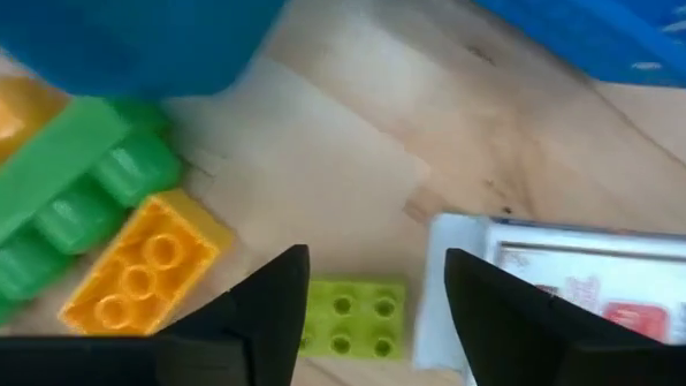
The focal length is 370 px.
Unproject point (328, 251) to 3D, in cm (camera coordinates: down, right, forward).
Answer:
(2.4, -0.6, 15.3)

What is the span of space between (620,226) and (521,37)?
0.081 meters

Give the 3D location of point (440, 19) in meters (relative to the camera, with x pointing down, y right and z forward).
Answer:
(-0.065, 0.036, 0.140)

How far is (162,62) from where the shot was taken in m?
0.101

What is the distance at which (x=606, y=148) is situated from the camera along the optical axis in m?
0.139

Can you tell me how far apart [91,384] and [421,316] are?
133mm

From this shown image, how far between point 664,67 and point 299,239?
0.412ft

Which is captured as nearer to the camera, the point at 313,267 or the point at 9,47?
the point at 9,47

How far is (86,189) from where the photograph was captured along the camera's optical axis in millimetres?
137

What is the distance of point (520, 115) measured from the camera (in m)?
0.141

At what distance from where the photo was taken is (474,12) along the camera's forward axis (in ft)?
0.456

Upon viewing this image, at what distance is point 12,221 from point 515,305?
16.4cm

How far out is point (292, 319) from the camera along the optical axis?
0.280 feet

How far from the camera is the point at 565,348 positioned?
5.6 cm

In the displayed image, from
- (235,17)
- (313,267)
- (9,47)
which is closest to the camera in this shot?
(9,47)

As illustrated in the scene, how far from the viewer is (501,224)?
0.130 metres

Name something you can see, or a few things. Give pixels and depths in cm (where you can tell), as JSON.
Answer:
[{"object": "lime brick", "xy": [352, 317], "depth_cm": 14.6}, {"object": "white card", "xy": [572, 293]}]

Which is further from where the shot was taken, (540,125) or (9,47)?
(540,125)
